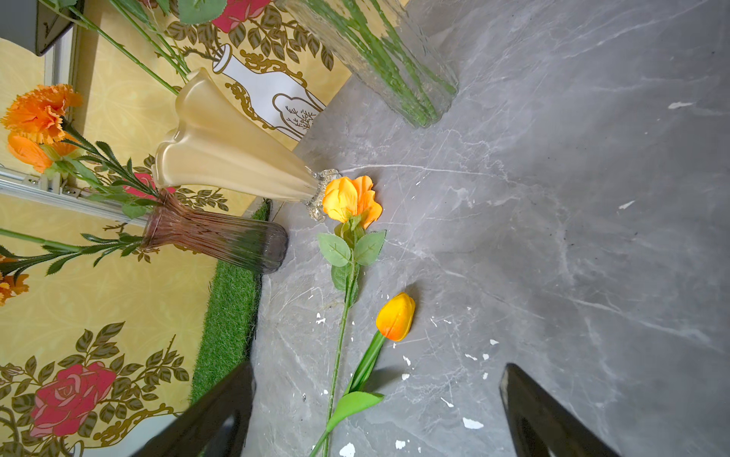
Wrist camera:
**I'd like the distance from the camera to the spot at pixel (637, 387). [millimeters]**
149 millimeters

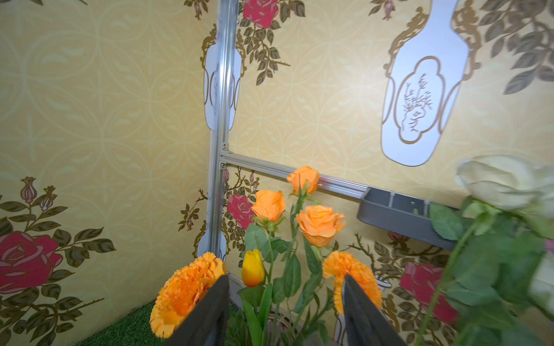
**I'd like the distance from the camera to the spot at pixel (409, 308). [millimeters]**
433 millimeters

